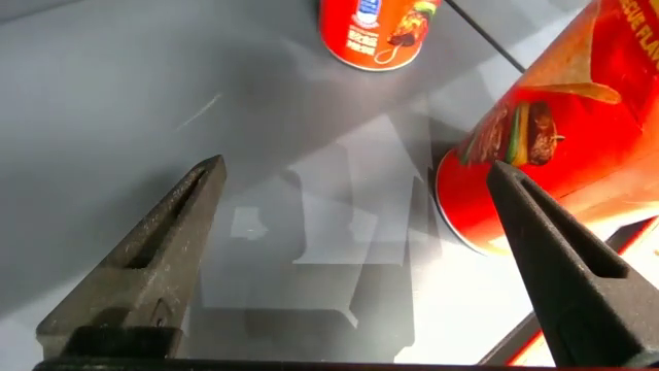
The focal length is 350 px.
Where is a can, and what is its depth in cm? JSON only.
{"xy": [374, 30], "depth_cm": 18.8}
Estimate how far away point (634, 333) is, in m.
0.068
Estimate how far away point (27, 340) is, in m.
0.140
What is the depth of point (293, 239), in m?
0.168
